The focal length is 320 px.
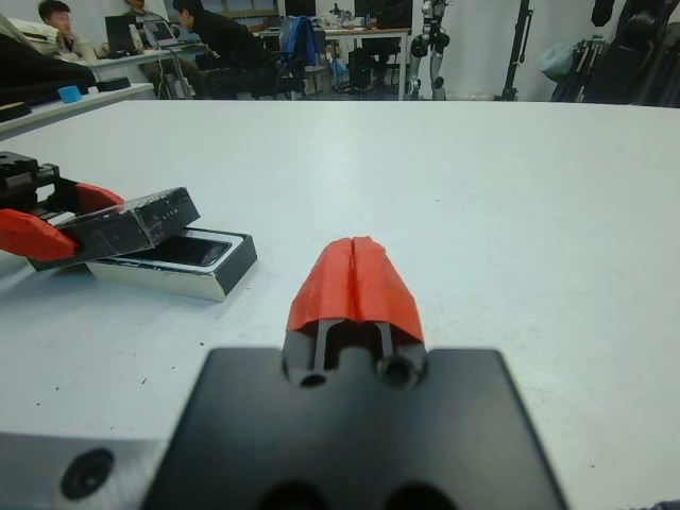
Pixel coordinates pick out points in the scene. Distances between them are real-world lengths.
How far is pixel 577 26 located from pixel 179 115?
7.410 feet

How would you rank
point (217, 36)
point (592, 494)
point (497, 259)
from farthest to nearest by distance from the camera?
1. point (217, 36)
2. point (497, 259)
3. point (592, 494)

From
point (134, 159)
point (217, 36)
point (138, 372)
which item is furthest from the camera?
point (217, 36)

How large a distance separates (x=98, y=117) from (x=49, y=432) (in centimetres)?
89.9

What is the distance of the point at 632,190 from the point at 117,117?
98.0 cm

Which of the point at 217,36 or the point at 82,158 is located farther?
the point at 217,36

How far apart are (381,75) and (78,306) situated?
2.957 meters

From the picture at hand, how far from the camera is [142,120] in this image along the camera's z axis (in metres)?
0.691

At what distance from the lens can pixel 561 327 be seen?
0.175 metres

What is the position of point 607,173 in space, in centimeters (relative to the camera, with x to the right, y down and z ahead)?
(28.0, -11.0, 34.1)

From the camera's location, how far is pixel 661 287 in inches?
7.73

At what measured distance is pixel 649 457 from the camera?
0.120m

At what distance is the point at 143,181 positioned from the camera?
0.388 m

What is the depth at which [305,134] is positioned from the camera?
1.724ft

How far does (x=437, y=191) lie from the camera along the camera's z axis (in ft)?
1.062

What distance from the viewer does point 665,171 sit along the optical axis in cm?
33.9

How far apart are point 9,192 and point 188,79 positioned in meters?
2.837

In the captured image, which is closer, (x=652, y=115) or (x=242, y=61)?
(x=652, y=115)

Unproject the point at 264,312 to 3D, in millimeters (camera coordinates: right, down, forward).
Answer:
(-53, 23, 195)

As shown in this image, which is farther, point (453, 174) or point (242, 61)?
point (242, 61)

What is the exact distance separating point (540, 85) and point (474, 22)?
1.935 feet

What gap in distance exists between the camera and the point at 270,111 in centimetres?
71.1

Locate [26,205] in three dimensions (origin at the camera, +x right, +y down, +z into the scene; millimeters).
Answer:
(-230, -50, 220)
